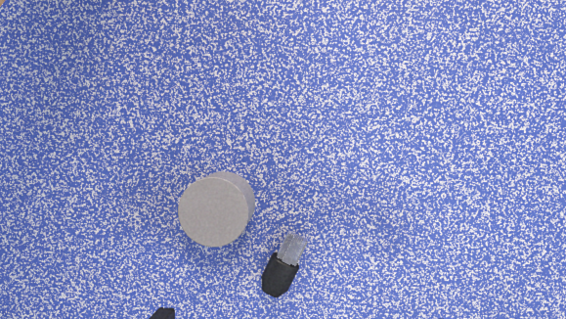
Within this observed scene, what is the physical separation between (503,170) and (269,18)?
155mm

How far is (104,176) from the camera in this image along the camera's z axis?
0.666ft

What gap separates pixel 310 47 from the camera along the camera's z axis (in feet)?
0.631

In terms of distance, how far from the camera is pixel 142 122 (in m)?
0.200

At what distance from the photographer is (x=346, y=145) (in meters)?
0.195

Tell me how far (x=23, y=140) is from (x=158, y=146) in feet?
0.253

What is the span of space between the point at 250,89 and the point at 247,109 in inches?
0.43

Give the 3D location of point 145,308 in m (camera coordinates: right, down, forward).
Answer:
(-0.080, 0.087, 0.208)

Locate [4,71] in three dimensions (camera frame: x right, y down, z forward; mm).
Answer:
(-156, -49, 202)

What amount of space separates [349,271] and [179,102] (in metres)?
0.136

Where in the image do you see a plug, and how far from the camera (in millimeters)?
(283, 265), 187 millimeters

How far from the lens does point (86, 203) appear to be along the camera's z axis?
0.672 feet

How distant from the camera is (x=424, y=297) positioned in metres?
0.199

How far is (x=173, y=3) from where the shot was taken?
194mm

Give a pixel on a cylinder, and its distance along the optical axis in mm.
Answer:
(216,208), 174 mm

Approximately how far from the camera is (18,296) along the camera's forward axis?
211 mm
